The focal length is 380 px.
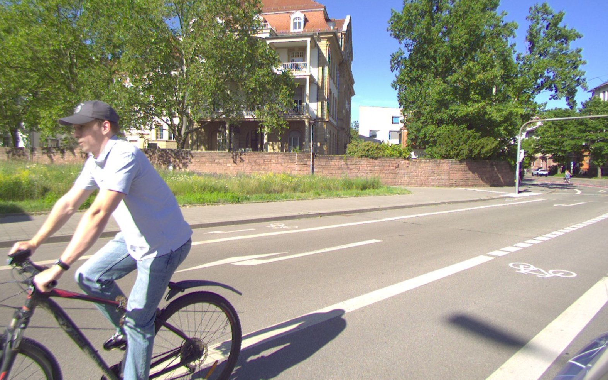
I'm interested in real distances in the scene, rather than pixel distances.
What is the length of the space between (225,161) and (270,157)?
3.80 metres

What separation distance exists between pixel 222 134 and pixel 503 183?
28.4 metres

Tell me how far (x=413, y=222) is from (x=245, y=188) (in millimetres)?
7731

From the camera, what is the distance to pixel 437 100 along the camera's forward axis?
35487 mm

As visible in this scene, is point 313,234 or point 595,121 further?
point 595,121

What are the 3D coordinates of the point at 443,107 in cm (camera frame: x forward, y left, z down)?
(3512, -1240, -714)

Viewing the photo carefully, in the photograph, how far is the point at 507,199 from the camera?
74.4 feet

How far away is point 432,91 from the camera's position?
40760 mm

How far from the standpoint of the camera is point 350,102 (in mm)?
65954

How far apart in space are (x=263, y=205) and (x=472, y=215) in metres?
7.36

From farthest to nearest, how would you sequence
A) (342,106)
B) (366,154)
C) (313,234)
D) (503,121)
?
(342,106), (503,121), (366,154), (313,234)

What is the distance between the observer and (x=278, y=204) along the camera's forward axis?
558 inches

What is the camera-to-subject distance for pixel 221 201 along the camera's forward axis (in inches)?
535

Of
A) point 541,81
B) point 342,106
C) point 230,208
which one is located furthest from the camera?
point 342,106

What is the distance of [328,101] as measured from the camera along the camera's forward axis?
4228 centimetres

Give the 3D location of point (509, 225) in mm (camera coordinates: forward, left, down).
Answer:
(11618, -5891, 955)

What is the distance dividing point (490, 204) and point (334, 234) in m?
12.4

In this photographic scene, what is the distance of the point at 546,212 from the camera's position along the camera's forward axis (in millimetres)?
15244

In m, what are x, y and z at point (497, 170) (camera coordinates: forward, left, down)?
(36.23, -17.44, -1.76)

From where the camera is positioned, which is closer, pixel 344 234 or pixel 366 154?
pixel 344 234

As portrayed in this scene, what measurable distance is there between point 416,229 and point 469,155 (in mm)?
25219

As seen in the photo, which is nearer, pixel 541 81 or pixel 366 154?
pixel 366 154

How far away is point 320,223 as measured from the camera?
36.1ft
